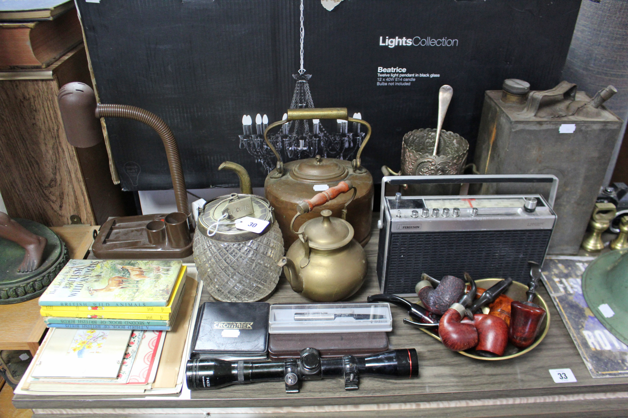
what depth is the transistor radio at
I need it in centimetres. Answer in JSON.
Answer: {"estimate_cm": 76.4}
Determine whether the british wild animals book is located at a distance greater than 57 centimetres from the camera. Answer in JSON.
Answer: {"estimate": true}
For the gooseneck desk lamp and pixel (446, 260), whose distance to the camera is larger? Answer in JSON.
Answer: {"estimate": "gooseneck desk lamp"}
